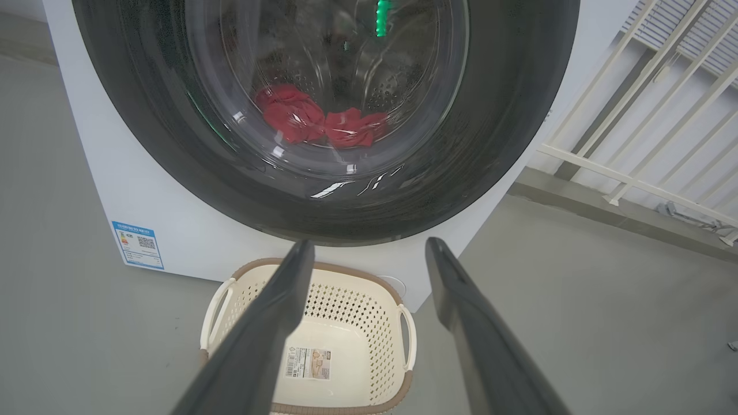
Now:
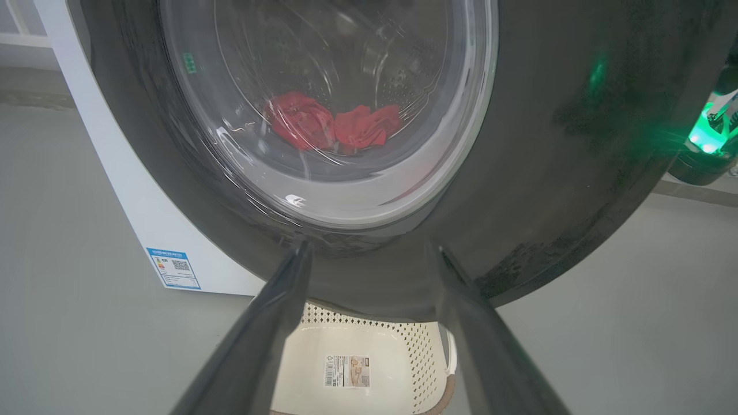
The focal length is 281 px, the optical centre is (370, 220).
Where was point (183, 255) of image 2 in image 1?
[151, 232]
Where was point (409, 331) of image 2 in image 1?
[371, 328]
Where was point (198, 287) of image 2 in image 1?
[161, 267]
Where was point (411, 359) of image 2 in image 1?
[372, 356]
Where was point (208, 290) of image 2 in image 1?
[170, 271]
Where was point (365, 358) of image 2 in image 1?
[327, 352]
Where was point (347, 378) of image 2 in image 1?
[307, 370]
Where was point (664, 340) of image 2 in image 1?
[597, 355]
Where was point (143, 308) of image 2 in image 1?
[100, 283]
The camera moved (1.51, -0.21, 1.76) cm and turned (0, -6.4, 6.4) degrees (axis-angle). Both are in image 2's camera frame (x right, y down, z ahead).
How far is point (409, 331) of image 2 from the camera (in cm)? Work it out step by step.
In image 1: (371, 328)
Lens distortion: small
Corrected for the turn = (371, 328) rotated by (0, 6.4, -6.4) degrees = (415, 326)
Disparity in x = 415 − 409 = 6 px, too small to triangulate
Estimated depth ≈ 54.4 cm
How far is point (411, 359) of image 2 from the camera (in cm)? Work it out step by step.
In image 1: (372, 356)
Lens distortion: small
Corrected for the turn = (372, 356) rotated by (0, 6.4, -6.4) degrees = (419, 355)
Disparity in x = 419 − 411 = 8 px, too small to triangulate
Estimated depth ≈ 52.5 cm
